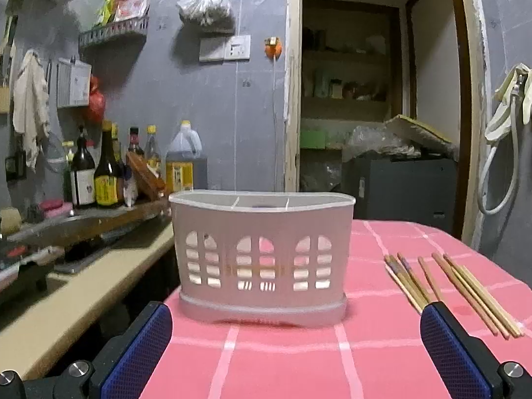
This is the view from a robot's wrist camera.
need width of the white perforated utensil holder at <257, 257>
That'd be about 6.8 in.
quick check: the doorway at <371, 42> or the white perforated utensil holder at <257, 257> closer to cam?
Looks like the white perforated utensil holder.
